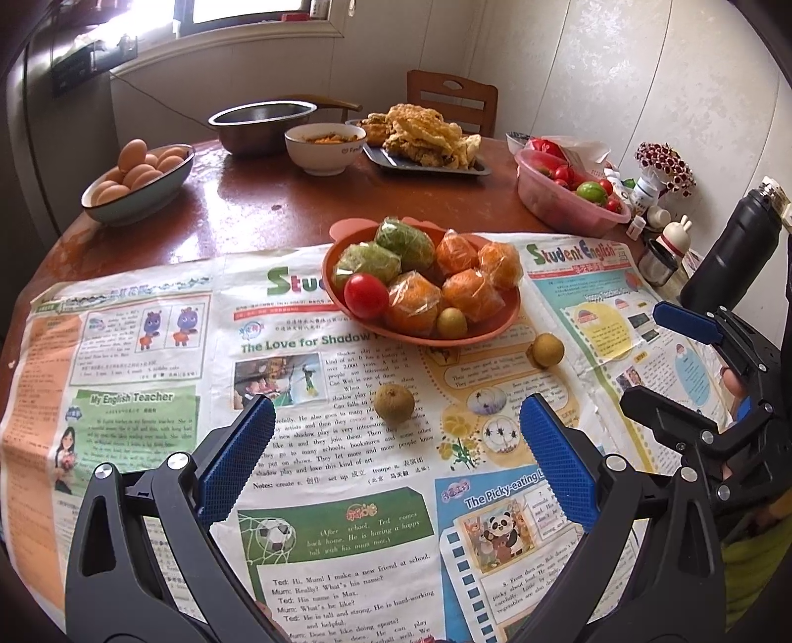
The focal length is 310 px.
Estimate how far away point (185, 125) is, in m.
0.78
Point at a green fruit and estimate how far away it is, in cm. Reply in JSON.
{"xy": [589, 190], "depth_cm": 34.3}
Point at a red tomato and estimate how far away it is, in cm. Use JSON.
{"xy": [367, 298], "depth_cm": 18.4}
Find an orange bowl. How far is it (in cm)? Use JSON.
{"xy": [350, 231], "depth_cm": 25.5}
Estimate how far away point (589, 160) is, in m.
0.43
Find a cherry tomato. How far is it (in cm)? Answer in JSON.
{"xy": [562, 172], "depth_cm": 41.8}
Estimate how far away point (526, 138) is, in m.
0.61
